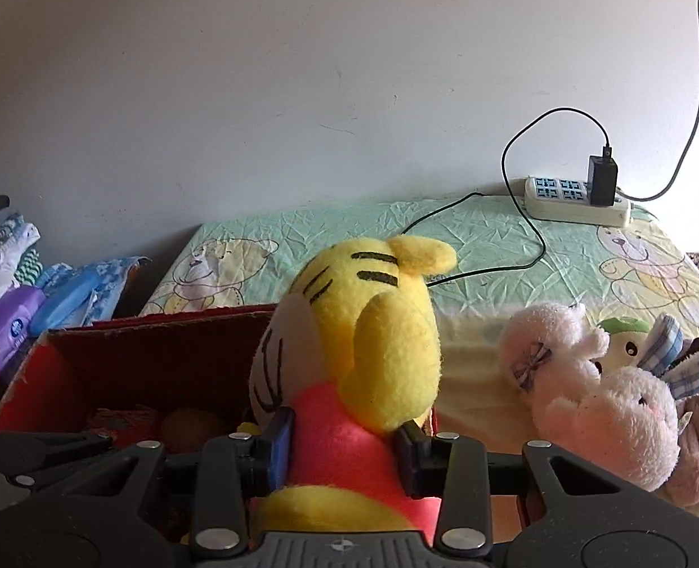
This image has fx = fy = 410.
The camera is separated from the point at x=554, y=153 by 59.5 centimetres.
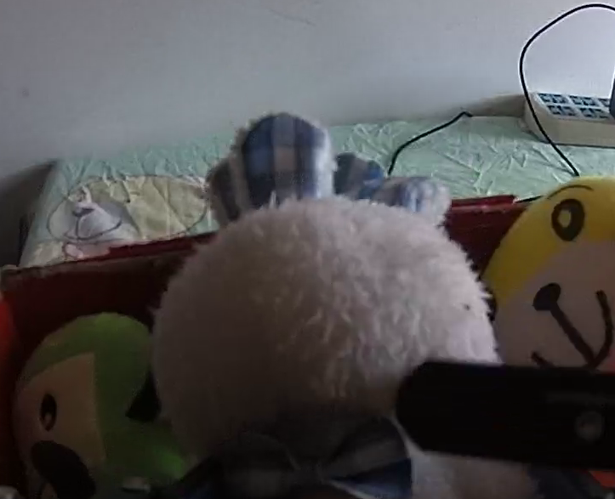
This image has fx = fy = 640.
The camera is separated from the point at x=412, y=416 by 10.5 centimetres.
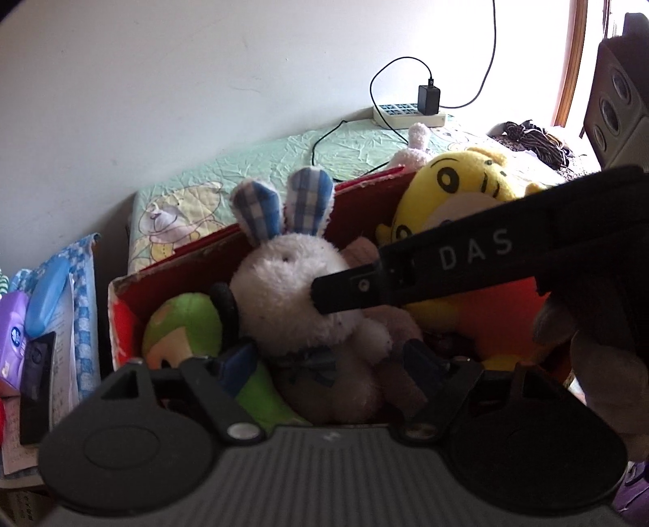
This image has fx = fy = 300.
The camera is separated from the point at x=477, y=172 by 17.5 centimetres.
